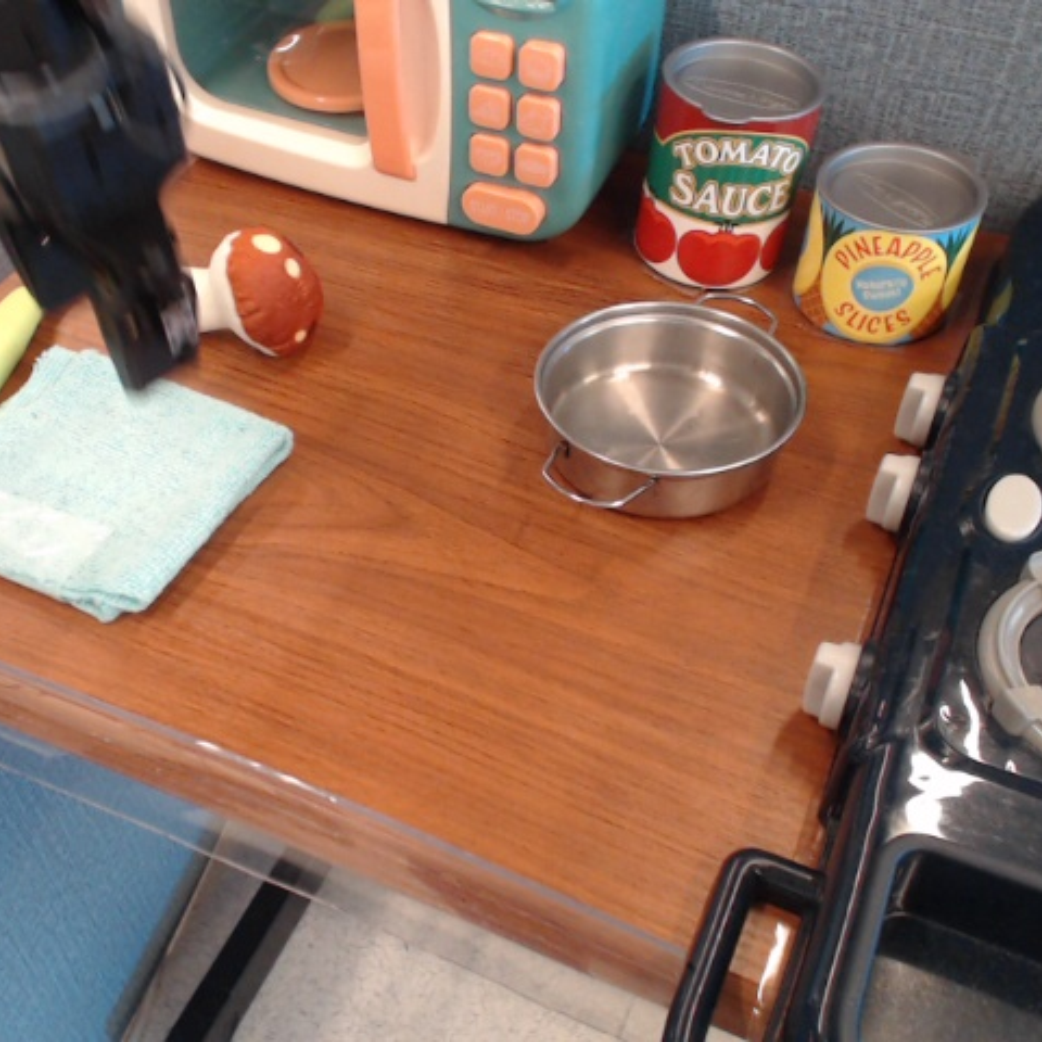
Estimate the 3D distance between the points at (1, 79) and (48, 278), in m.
0.106
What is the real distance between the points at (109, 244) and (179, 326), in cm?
3.2
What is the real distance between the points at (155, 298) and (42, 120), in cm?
6.0
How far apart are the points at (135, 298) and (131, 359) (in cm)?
2.2
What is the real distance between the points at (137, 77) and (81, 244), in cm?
5.3
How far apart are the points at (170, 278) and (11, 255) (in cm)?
9.0
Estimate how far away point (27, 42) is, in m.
0.357
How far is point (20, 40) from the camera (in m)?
0.357
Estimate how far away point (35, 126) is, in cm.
37.0
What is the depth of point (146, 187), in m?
0.415
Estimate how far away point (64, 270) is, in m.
0.467
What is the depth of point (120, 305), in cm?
40.8
